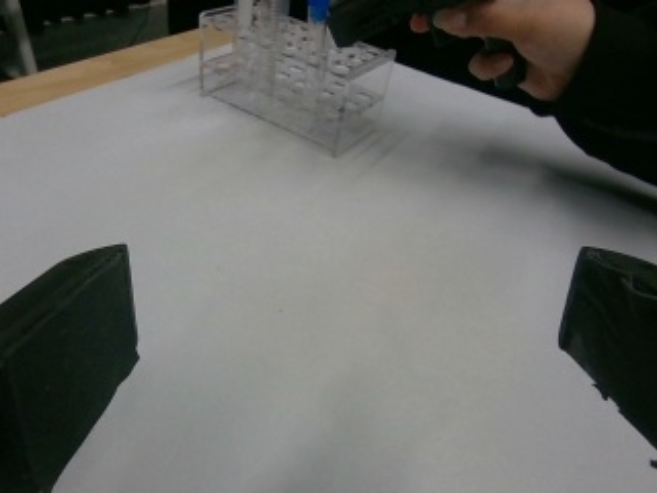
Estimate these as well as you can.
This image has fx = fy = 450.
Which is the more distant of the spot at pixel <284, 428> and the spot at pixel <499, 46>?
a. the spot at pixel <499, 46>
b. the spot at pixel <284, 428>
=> a
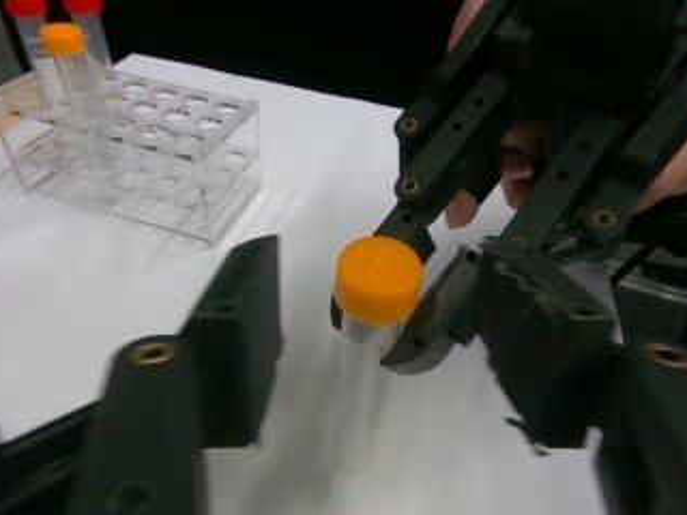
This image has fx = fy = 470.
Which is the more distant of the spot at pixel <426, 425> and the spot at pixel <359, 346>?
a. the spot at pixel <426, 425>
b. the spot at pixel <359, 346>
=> a
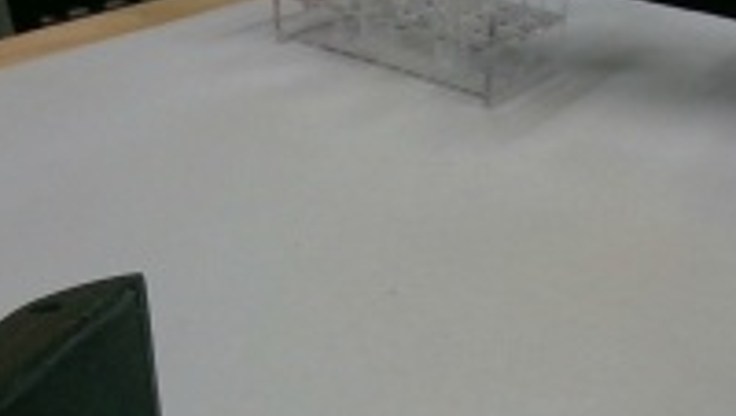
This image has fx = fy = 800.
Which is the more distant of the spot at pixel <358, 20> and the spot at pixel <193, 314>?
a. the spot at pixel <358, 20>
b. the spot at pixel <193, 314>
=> a
